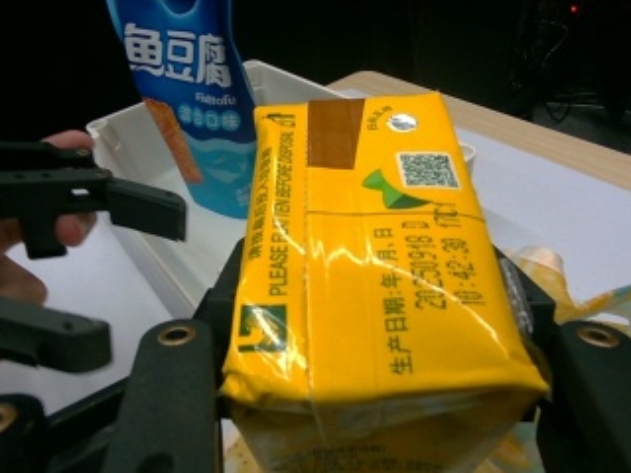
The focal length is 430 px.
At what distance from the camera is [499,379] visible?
0.062 meters

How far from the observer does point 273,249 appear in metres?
0.078

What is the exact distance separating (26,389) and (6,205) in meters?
0.165

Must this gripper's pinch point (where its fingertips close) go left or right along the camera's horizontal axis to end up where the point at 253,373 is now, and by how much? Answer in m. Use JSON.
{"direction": "left", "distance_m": 0.021}

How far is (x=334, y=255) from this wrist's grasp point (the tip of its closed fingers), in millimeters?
37

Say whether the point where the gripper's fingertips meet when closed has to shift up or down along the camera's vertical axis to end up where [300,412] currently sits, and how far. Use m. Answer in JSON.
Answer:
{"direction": "down", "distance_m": 0.020}

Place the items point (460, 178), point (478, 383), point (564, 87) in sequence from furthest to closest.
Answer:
point (564, 87), point (460, 178), point (478, 383)

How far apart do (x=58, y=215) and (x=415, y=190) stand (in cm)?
18.6

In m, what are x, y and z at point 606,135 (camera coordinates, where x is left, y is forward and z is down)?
(-1.072, 1.545, -0.375)

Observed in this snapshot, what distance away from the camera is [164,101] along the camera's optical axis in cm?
35.6

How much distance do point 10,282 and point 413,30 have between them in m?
1.547

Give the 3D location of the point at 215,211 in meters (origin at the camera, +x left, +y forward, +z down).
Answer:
(0.094, 0.407, -0.023)

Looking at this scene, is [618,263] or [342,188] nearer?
[342,188]

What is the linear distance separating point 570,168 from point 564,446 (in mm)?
424

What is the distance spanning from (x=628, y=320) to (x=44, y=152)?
282mm

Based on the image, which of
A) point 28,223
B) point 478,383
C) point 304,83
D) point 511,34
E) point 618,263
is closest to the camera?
point 478,383

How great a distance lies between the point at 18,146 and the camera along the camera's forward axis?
20.3 cm

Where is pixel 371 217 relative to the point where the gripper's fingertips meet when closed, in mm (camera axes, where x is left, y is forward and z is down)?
(1, -31, -10)

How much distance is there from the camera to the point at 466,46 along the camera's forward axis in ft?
4.782

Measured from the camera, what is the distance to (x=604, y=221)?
0.342 m

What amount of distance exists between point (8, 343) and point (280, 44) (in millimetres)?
1457

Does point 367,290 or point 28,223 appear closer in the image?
point 367,290

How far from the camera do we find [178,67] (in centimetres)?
33.3

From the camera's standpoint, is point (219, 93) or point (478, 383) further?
point (219, 93)

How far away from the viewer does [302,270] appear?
7.5cm

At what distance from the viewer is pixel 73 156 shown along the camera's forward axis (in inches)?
8.41

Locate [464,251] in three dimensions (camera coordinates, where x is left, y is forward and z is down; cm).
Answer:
(-2.6, 7.5, 0.3)
